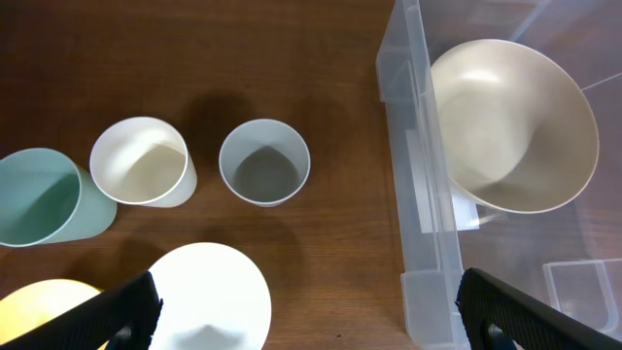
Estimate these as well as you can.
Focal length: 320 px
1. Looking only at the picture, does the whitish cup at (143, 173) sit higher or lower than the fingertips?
higher
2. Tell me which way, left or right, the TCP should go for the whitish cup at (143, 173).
left
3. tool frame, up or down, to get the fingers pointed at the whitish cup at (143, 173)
down
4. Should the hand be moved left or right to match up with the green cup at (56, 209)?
left
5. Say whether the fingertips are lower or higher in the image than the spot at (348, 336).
higher
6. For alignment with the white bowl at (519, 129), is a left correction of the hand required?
no
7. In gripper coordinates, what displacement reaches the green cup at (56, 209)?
left by 25.3 cm, then down by 9.4 cm, then forward by 19.2 cm
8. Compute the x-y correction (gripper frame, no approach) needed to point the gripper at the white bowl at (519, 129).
right by 25.0 cm, then down by 4.4 cm
